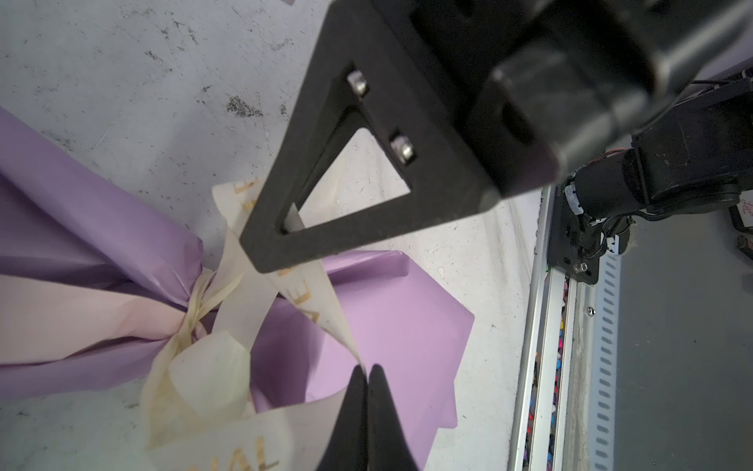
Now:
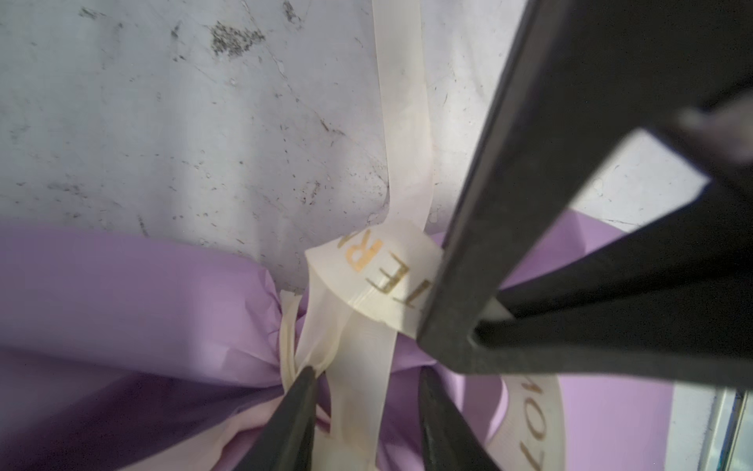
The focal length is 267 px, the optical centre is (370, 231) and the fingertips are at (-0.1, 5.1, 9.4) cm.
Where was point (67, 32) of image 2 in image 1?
[129, 57]
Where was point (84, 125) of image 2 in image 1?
[105, 107]
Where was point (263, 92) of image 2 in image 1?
[249, 141]
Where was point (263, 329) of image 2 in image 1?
[187, 272]
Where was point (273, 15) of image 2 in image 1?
[272, 107]
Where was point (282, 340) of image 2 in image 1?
[196, 286]
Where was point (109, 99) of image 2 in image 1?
[136, 101]
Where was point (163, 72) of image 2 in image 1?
[185, 104]
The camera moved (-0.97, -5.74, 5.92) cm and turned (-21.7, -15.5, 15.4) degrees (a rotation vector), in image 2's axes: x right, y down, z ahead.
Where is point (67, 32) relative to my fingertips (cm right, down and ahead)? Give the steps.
Match in image 1: (129, 57)
Lens distortion: small, but non-square pixels can throw off triangulation
Estimated depth ~ 13.5 cm
Right of the camera ~ -15.4 cm
Down from the camera ~ -9.5 cm
Offset = (right, down, depth) - fingertips = (-15.4, -9.5, 13.5) - (-0.1, 5.1, 9.4) = (-15.3, -14.6, 4.1) cm
Between the fingers? no
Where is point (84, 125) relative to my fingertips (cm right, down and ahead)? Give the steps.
Match in image 1: (105, 107)
Lens distortion: small, but non-square pixels can throw off triangulation
Estimated depth ~ 14.1 cm
Right of the camera ~ -15.1 cm
Down from the camera ~ -5.3 cm
Offset = (right, down, depth) - fingertips = (-15.1, -5.3, 14.1) - (-0.1, 5.1, 9.4) = (-15.0, -10.4, 4.7) cm
Between the fingers? no
